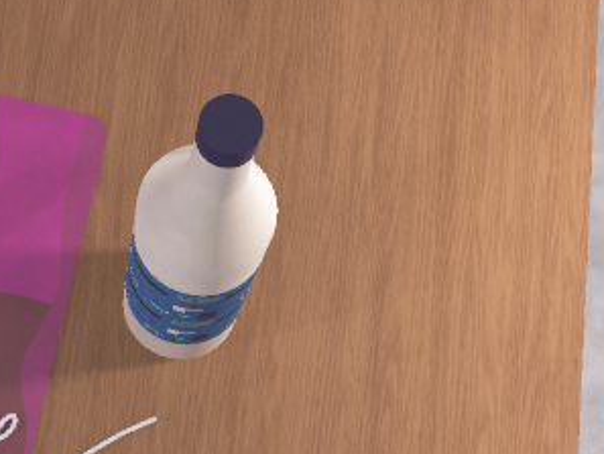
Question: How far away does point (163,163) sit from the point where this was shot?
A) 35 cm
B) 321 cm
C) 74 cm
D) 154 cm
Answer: C)

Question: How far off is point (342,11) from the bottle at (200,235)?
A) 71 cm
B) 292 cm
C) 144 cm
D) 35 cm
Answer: D)

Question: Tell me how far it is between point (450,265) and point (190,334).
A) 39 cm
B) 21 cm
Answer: B)

